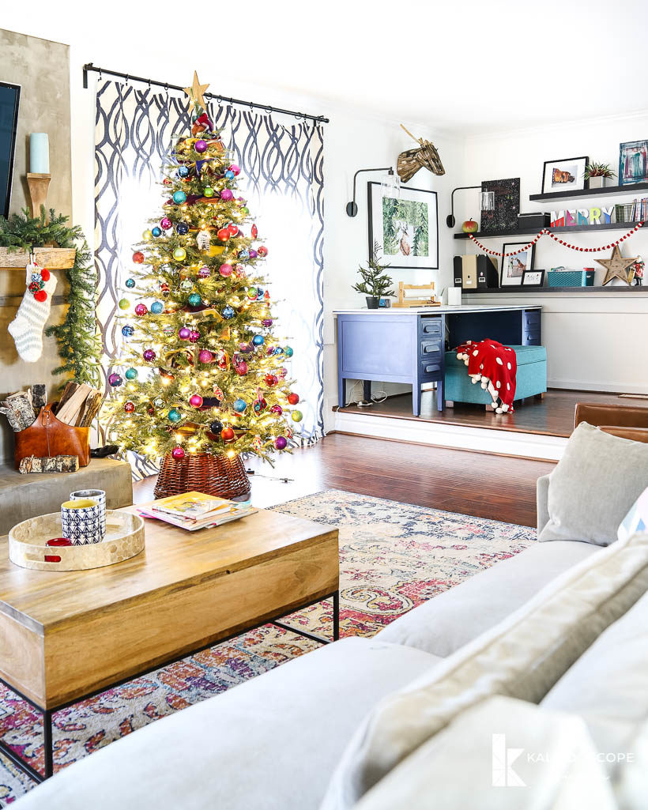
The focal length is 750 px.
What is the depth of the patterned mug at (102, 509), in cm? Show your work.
Endpoints: (71, 492), (105, 536)
Physical size: about 15.2 cm
Apparent size = sqrt((105 - 71)^2 + (536 - 492)^2) = 56 px
Depth = focal length * physical size / apparent size = 750 * 15.2 / 56 = 203.6 cm
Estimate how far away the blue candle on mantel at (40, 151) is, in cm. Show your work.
Endpoints: (39, 132), (39, 174)
Physical size: about 21.4 cm
Apparent size = 174 - 132 = 42 px
Depth = focal length * physical size / apparent size = 750 * 21.4 / 42 = 382.1 cm
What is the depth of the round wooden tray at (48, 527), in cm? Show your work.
Endpoints: (8, 544), (144, 538)
Physical size: about 35.4 cm
Apparent size = sqrt((144 - 8)^2 + (544 - 538)^2) = 136 px
Depth = focal length * physical size / apparent size = 750 * 35.4 / 136 = 195.2 cm
